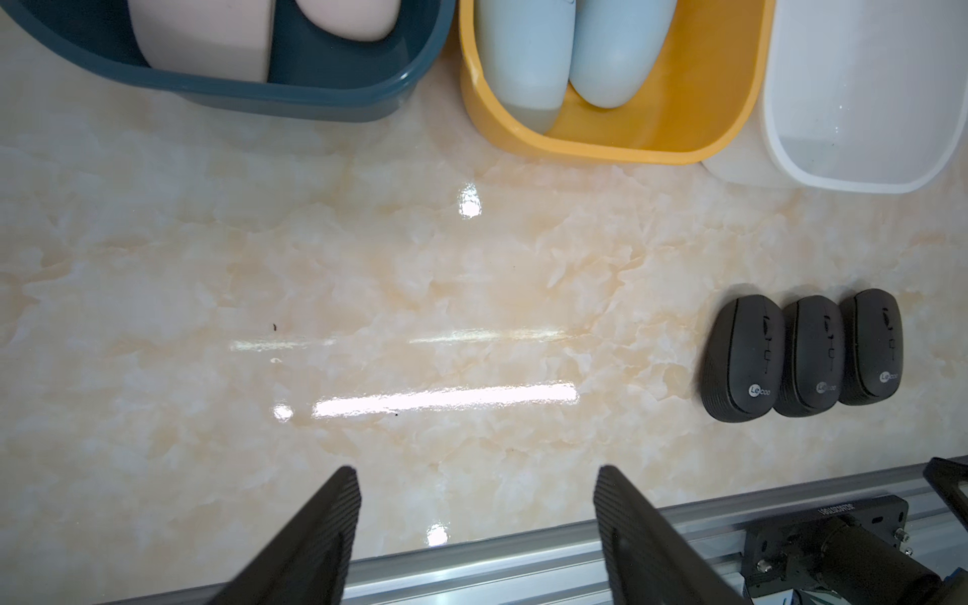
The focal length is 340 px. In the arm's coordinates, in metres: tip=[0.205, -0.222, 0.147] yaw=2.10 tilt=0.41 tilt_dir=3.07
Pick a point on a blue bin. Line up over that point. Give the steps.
Blue bin: pixel (320, 57)
Going straight down, the gripper lands at: (431, 348)
Gap right in the image ≈ -0.058 m
Gap up in the image ≈ 0.160 m
Image right, in the arm's axes = (cos(yaw), sin(yaw)) = (cos(2.10), sin(2.10)) = (-0.505, 0.863)
Image up, in the arm's axes = (-sin(yaw), cos(yaw)) = (-0.863, -0.505)
Move = gap right × image right + gap up × image up = -0.058 × (-0.505, 0.863) + 0.160 × (-0.863, -0.505) = (-0.109, -0.131) m
Target = tip + move = (0.205, -0.222) + (-0.109, -0.131) = (0.096, -0.353) m
Distance to move = √((-0.109)² + (-0.131)²) = 0.170 m
Lined up already (within 0.02 m)? 0.170 ≥ 0.02, so no
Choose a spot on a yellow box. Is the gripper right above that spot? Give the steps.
Yellow box: pixel (683, 116)
Going straight down, the gripper lands at: (431, 348)
Gap right in the image ≈ 0.161 m
Gap up in the image ≈ 0.139 m
Image right, in the arm's axes = (cos(yaw), sin(yaw)) = (cos(2.10), sin(2.10)) = (-0.505, 0.863)
Image up, in the arm's axes = (-sin(yaw), cos(yaw)) = (-0.863, -0.505)
Move = gap right × image right + gap up × image up = 0.161 × (-0.505, 0.863) + 0.139 × (-0.863, -0.505) = (-0.201, 0.069) m
Target = tip + move = (0.205, -0.222) + (-0.201, 0.069) = (0.004, -0.153) m
Distance to move = √((-0.201)² + 0.069²) = 0.213 m
Lined up (within 0.02 m)? 0.213 ≥ 0.02, so no
